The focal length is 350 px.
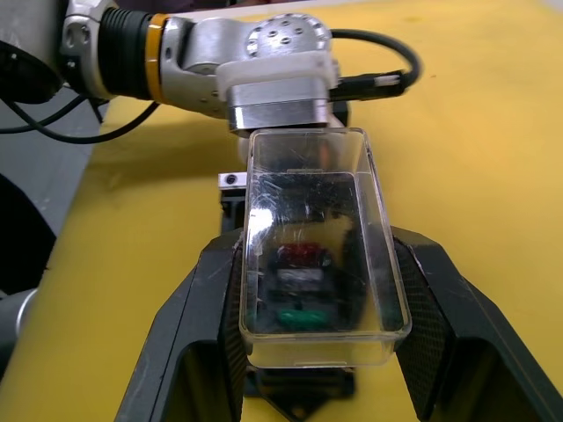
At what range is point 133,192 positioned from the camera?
0.25 metres

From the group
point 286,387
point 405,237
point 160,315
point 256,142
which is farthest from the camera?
point 286,387

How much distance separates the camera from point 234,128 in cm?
15.4

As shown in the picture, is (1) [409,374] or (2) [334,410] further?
(2) [334,410]

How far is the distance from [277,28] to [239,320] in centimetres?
19.2

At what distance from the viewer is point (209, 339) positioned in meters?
0.06

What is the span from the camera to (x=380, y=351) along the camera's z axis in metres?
0.07

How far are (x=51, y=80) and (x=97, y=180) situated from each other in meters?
0.07

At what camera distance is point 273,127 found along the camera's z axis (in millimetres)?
150

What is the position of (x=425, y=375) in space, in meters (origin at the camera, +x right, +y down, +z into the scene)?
(0.029, 0.033, 0.068)

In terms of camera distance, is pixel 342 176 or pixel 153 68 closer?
pixel 342 176

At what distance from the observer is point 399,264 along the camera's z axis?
8.2cm

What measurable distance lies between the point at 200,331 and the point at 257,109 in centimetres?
11.2

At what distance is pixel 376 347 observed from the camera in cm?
7.2

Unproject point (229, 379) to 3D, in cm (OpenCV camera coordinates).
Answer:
(-1.0, 3.1, 6.3)

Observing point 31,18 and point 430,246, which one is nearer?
point 430,246

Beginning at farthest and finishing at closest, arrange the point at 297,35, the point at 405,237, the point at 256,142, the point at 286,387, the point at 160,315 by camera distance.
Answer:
the point at 297,35 → the point at 286,387 → the point at 256,142 → the point at 405,237 → the point at 160,315

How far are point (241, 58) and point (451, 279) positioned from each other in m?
0.19

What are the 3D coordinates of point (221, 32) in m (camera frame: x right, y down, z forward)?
(-0.038, -0.113, 0.217)

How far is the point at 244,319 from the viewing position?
73 mm

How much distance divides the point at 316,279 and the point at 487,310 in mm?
36

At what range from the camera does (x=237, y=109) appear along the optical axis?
15.4 cm
